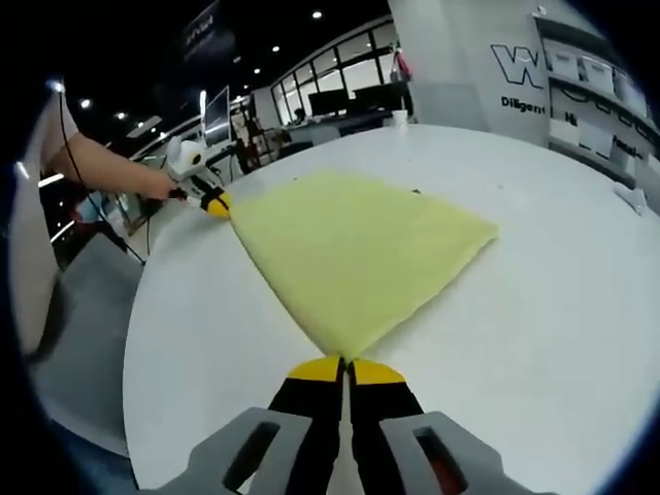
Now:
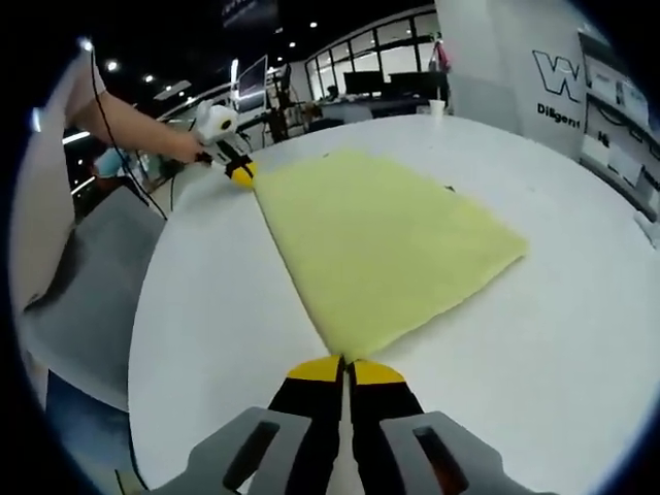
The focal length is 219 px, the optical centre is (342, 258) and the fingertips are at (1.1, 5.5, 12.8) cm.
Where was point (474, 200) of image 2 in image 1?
[441, 198]
